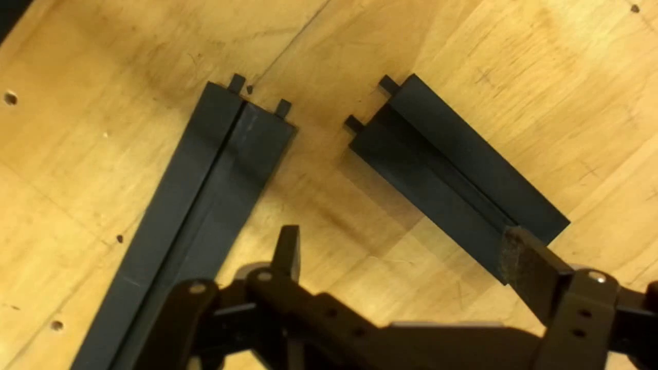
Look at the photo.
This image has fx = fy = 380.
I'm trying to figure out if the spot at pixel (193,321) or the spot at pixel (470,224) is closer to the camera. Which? spot at pixel (193,321)
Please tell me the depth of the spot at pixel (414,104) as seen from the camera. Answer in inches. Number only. 9.6
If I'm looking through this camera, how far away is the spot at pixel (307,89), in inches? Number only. 10.2
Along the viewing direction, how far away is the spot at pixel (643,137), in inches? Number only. 10.5
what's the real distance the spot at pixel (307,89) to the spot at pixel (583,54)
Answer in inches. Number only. 7.4
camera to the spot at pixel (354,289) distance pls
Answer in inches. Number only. 11.3
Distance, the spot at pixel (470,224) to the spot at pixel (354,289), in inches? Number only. 3.8
